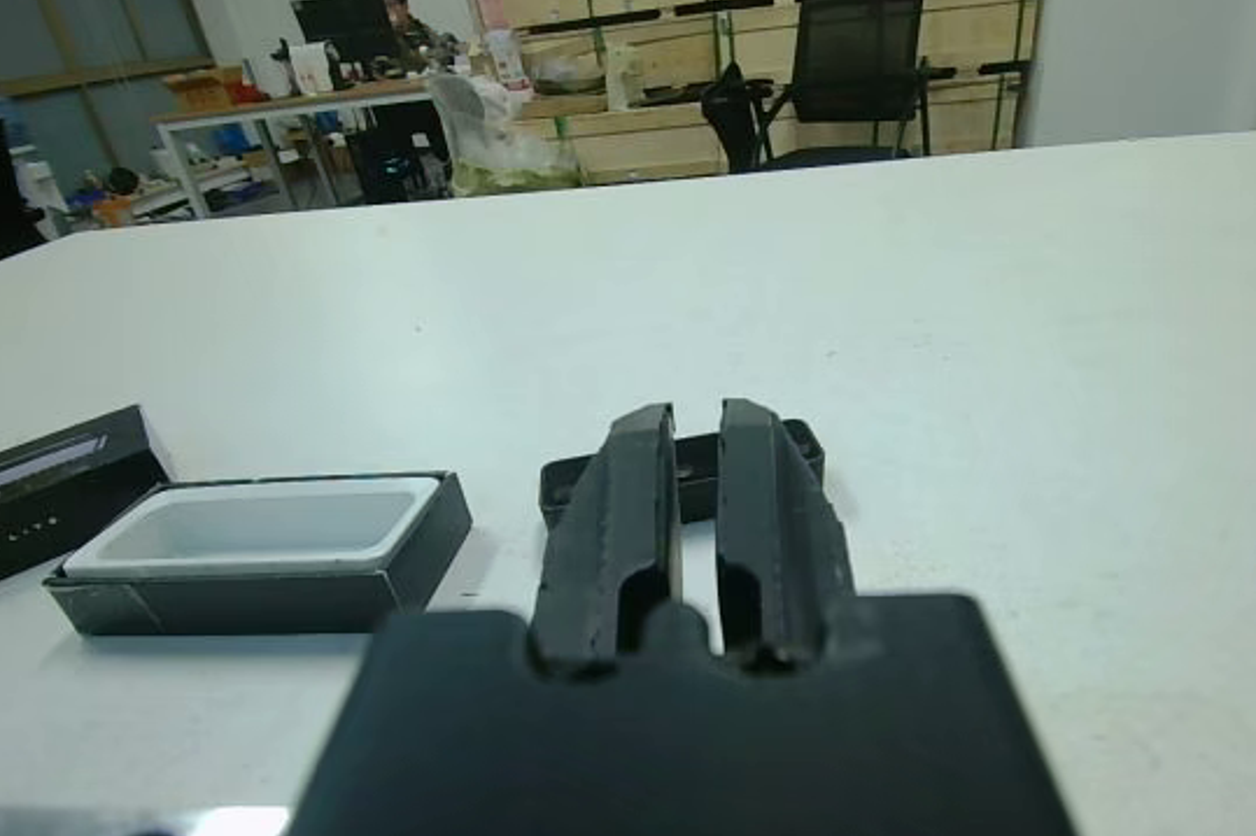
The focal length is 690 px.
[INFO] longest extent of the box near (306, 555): 115 mm
